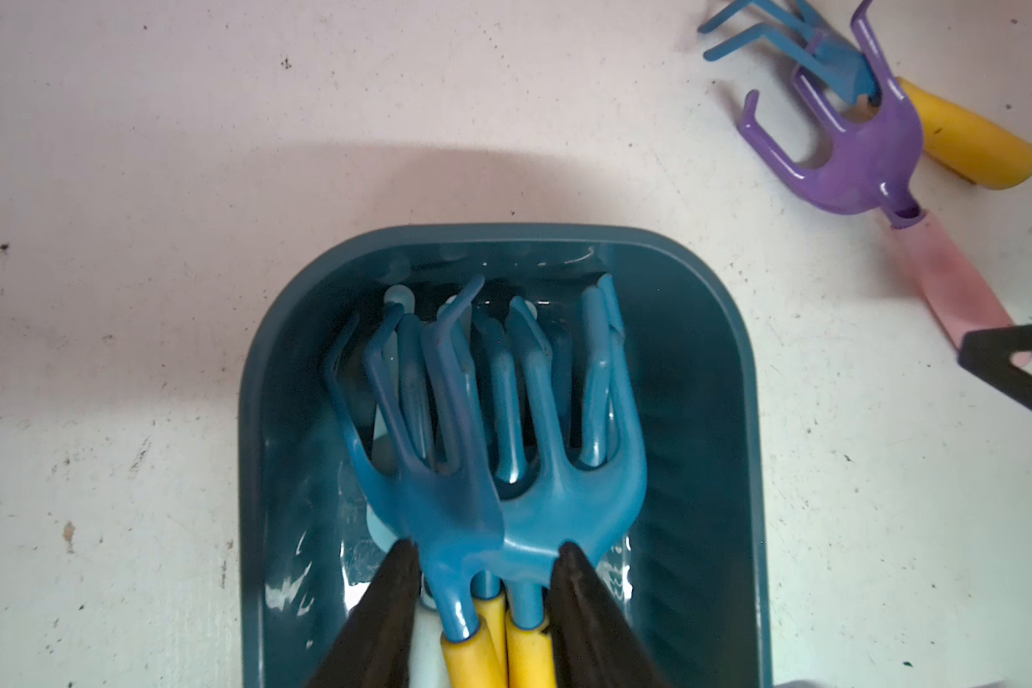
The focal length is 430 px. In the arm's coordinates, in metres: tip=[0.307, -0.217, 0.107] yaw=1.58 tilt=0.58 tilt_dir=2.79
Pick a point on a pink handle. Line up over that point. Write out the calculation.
Pink handle: pixel (964, 303)
Where the gripper would land: (450, 496)
Gap right in the image ≈ 0.285 m
Gap up in the image ≈ 0.067 m
Image right, in the arm's axes = (cos(yaw), sin(yaw)) = (cos(1.58), sin(1.58)) = (-0.009, 1.000)
Image up, in the arm's axes = (-sin(yaw), cos(yaw)) = (-1.000, -0.009)
Move = gap right * image right + gap up * image up = 0.285 * (-0.009, 1.000) + 0.067 * (-1.000, -0.009) = (-0.070, 0.284) m
New position = tip + move = (0.307, -0.217) + (-0.070, 0.284) = (0.237, 0.067) m
Length of the move = sqrt((-0.070)^2 + 0.284^2) = 0.292 m
Lined up to begin with (within 0.02 m)? 0.292 >= 0.02, so no
